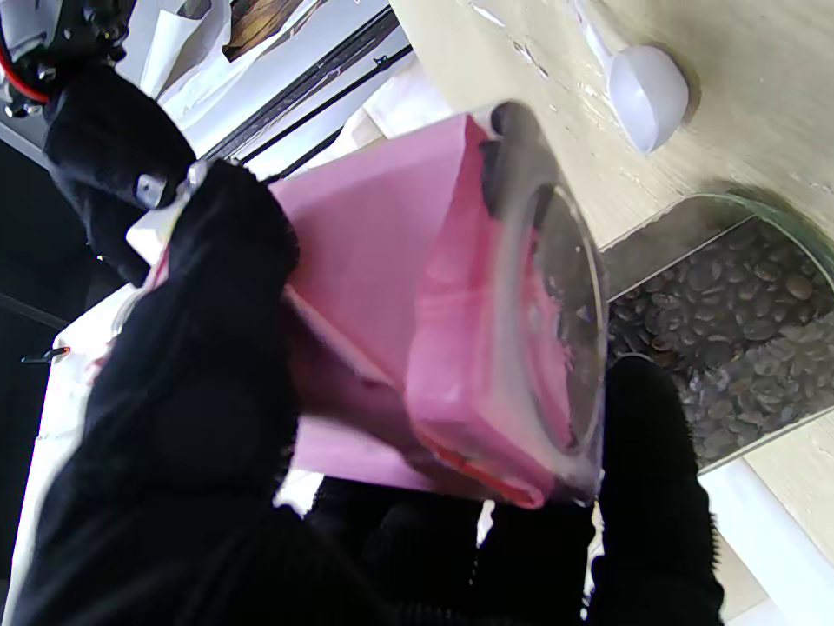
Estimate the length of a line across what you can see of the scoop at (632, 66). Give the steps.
Actual size ≈ 2.9 cm
Endpoints: (606, 78), (664, 52)
Size in pixels = √((664 - 606)² + (78 - 52)²) = 64 px
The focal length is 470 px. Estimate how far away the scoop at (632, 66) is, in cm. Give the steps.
Depth = focal length × actual size / size in pixels = 470 × 2.9 / 64 = 21.3 cm
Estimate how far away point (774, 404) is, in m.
0.19
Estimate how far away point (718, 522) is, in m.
0.46
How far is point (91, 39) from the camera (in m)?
0.24
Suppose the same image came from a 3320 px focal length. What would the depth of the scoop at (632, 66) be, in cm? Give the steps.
Depth = focal length × actual size / size in pixels = 3320 × 2.9 / 64 = 150.4 cm
